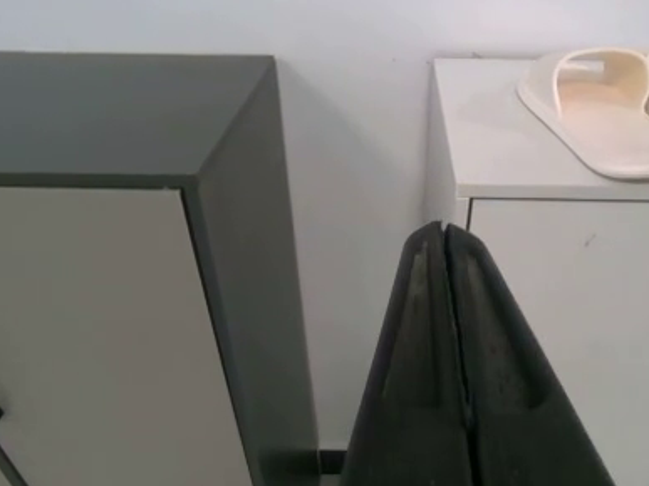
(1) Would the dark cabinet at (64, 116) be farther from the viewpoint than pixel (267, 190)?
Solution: no
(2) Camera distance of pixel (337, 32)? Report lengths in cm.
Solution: 61.1 centimeters
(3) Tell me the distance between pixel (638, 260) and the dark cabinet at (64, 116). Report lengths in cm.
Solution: 46.7 centimeters
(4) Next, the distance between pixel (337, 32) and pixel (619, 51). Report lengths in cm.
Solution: 30.0 centimeters
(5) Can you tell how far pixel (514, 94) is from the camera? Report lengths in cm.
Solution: 50.5 centimeters
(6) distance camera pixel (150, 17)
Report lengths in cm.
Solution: 62.0 centimeters
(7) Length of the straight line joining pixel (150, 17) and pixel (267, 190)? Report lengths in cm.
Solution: 22.4 centimeters
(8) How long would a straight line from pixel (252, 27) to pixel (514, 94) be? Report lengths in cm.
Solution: 29.2 centimeters
